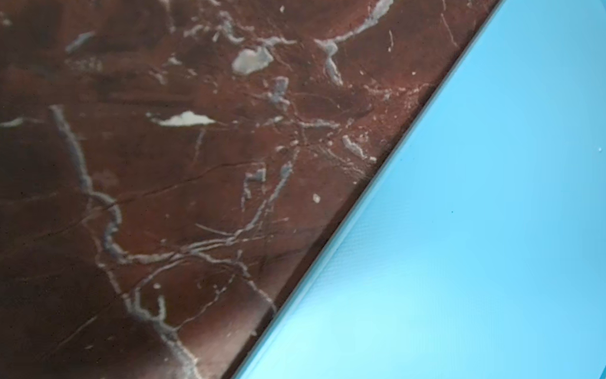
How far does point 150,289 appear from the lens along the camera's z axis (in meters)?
0.134

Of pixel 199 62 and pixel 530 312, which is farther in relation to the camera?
pixel 530 312

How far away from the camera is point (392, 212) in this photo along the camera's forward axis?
6.11 inches

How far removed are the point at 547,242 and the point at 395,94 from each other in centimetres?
10.9

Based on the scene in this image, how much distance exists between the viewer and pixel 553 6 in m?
0.174

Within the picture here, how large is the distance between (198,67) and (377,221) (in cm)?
7.8

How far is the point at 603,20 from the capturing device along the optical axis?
18.4 cm

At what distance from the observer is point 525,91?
171 millimetres

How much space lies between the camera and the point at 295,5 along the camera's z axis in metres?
0.142

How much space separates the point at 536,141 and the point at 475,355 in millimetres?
101

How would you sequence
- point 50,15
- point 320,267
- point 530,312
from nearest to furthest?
point 50,15 < point 320,267 < point 530,312

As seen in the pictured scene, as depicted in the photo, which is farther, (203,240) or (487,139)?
(487,139)

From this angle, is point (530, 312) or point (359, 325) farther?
point (530, 312)

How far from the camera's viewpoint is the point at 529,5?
0.169 metres

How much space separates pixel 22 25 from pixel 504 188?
0.175 metres

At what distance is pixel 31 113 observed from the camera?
0.411 ft

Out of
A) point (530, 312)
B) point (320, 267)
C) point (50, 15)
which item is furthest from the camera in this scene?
point (530, 312)

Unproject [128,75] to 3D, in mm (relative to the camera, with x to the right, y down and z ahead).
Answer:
(-48, -30, 131)

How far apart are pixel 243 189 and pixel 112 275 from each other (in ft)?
0.144

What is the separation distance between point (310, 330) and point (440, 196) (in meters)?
0.073

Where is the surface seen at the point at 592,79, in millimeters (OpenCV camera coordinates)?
(150, -55, 183)

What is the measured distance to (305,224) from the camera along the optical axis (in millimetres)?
146

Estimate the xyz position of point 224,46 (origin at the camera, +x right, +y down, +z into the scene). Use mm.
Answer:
(-23, -42, 137)
